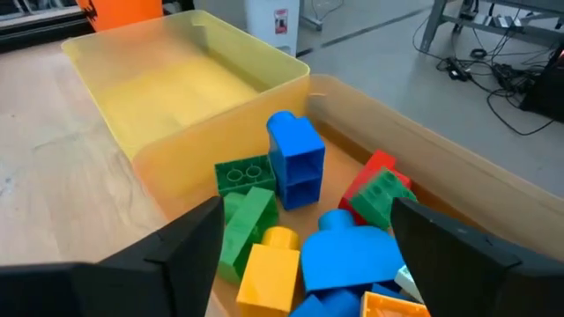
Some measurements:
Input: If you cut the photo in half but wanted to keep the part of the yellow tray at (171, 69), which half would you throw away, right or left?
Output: Right
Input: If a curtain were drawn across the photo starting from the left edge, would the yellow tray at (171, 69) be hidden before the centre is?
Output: Yes
